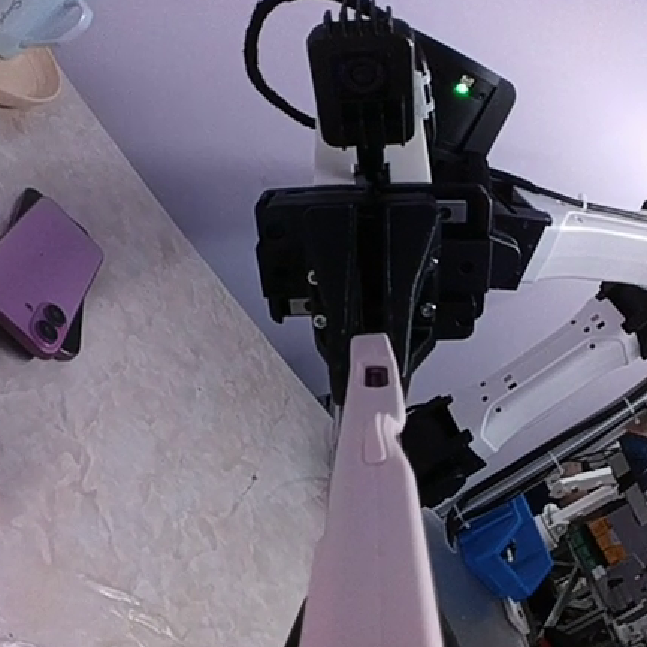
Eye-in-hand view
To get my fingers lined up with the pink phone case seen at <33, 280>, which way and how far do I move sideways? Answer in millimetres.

200 to the left

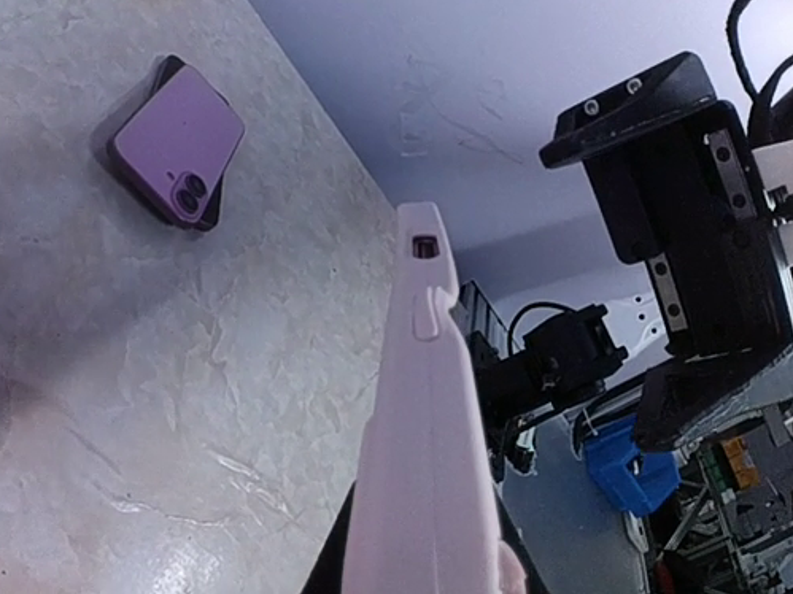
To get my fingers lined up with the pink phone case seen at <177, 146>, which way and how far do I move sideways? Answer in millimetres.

146 to the left

